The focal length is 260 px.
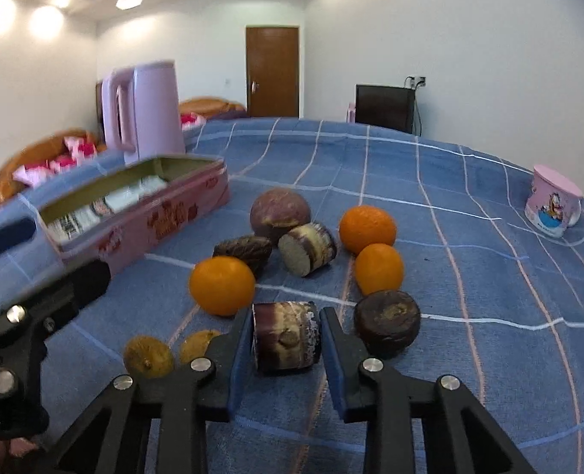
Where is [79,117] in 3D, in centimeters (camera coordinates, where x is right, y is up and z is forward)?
(-310.5, 181.0, 261.8)

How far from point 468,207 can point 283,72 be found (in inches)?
172.80

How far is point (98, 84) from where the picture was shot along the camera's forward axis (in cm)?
294.8

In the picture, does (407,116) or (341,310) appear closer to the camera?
(341,310)

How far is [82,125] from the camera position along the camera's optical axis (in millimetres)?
2723

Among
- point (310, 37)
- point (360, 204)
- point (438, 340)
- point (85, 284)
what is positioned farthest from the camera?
point (310, 37)

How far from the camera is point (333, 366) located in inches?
3.26

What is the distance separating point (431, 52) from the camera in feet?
3.812

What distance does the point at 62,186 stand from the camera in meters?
0.345

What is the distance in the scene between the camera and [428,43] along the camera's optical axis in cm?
115.6

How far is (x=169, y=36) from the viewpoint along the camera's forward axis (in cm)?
295.3

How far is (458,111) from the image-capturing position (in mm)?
1119

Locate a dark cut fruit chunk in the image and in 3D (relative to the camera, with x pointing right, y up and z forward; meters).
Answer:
[287,337], at (-0.002, -0.043, 0.107)

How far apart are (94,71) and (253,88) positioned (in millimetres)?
2843

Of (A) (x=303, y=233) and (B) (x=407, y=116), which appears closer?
(A) (x=303, y=233)

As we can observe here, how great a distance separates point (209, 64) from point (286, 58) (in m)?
1.243

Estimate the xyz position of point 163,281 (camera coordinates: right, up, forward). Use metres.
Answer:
(-0.094, -0.032, 0.175)

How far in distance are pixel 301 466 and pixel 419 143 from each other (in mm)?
464
